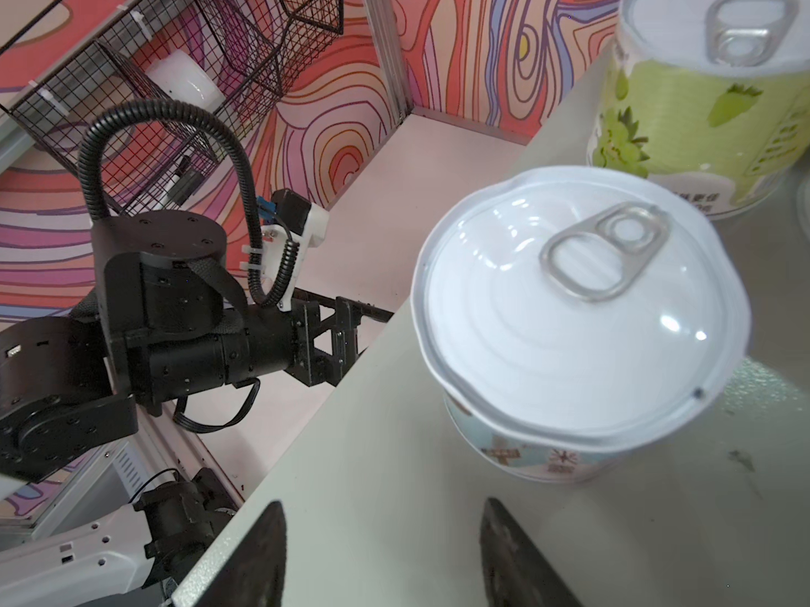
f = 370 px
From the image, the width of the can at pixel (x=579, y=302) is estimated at eight centimetres.
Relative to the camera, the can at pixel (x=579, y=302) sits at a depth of nine centimetres.
